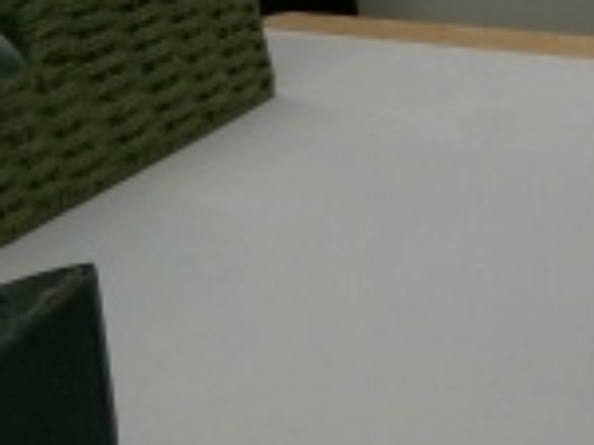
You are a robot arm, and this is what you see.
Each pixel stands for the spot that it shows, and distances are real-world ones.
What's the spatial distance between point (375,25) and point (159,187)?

Roughly 30.5 cm

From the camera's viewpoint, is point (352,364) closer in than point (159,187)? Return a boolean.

True

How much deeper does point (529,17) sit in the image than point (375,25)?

Roughly 100.8 cm

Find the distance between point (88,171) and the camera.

Roughly 46.6 cm

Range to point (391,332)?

Roughly 30.7 cm

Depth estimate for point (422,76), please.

Roughly 53.0 cm

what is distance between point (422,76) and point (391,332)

Roughly 26.3 cm

